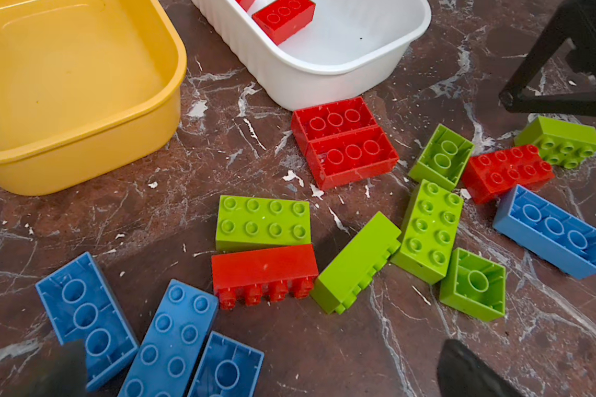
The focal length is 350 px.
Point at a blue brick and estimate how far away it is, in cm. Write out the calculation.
Location: (168, 352)
Edge pixels: (143, 340), (196, 363)
Span in the image = sqrt((196 - 143)^2 + (363 - 340)^2) = 58 px
True span: about 3.2 cm
Distance = focal length * true span / span in the image = 350 * 3.2 / 58 = 19.3 cm
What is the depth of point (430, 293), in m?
0.245
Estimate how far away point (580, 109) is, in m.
0.202
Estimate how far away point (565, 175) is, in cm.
30.8
